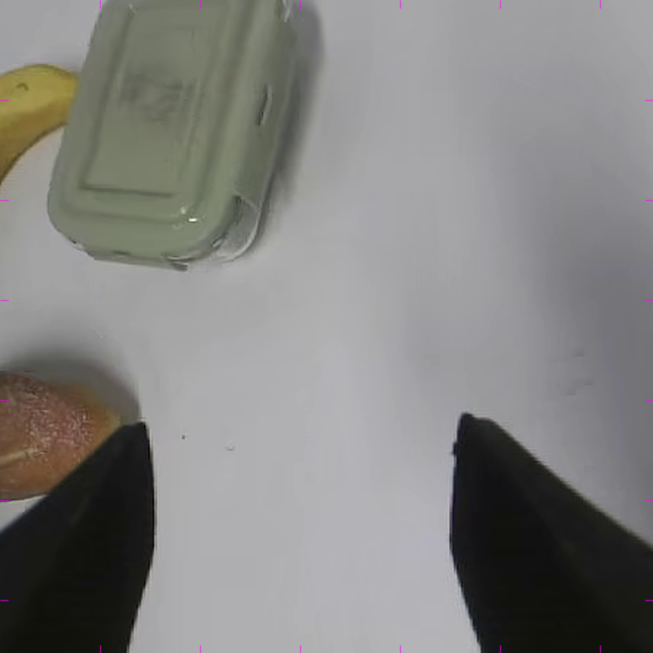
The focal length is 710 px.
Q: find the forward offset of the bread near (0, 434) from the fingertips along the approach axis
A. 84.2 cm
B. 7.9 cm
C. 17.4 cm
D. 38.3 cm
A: C. 17.4 cm
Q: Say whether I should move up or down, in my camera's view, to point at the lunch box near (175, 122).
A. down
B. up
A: B. up
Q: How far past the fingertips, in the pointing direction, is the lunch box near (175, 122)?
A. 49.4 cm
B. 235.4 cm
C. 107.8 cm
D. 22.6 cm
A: D. 22.6 cm
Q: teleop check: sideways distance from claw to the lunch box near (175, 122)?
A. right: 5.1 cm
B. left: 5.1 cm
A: B. left: 5.1 cm
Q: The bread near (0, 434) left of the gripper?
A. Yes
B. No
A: A. Yes
